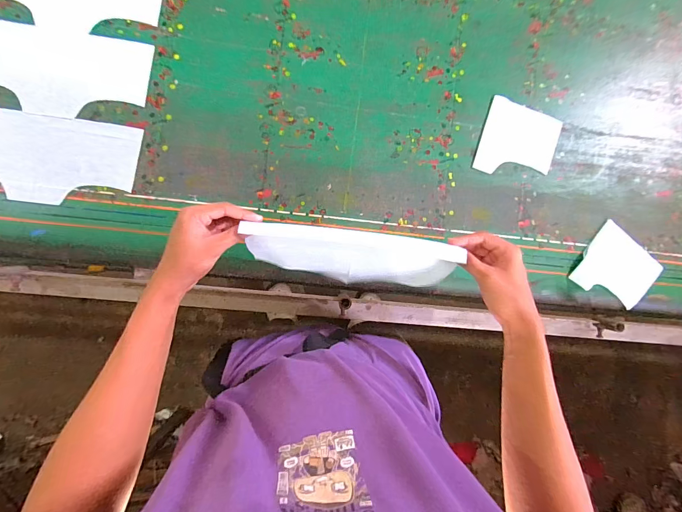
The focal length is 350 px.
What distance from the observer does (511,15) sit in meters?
0.725

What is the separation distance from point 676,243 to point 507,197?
398mm

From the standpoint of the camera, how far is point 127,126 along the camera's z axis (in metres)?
0.641

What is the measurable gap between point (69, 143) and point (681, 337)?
128.2cm

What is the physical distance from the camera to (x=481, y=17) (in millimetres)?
717

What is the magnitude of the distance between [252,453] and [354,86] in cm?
63.5

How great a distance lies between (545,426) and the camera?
41.5cm

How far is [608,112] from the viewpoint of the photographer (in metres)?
0.731

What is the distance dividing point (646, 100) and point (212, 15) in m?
0.927

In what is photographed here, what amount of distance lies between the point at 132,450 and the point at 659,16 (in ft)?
4.118

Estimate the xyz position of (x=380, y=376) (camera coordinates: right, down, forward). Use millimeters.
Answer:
(51, 150, 440)

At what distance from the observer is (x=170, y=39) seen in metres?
0.654

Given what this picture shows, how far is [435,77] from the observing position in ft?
2.284

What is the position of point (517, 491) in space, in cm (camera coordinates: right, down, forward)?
(21.1, 28.0, 41.4)

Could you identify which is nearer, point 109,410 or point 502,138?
point 109,410

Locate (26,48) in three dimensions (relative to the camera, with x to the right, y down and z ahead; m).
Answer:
(-0.557, -0.369, 0.636)

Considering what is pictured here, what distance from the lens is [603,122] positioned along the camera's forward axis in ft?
2.386

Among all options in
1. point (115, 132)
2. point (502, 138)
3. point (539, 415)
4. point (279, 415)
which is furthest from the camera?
point (502, 138)

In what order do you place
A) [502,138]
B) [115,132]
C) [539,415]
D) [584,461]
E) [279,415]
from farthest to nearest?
[584,461]
[502,138]
[115,132]
[539,415]
[279,415]

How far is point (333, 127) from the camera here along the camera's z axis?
2.208 feet

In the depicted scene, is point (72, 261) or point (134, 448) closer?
point (134, 448)

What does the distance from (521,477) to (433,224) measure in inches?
16.56

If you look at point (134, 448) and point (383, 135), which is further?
point (383, 135)
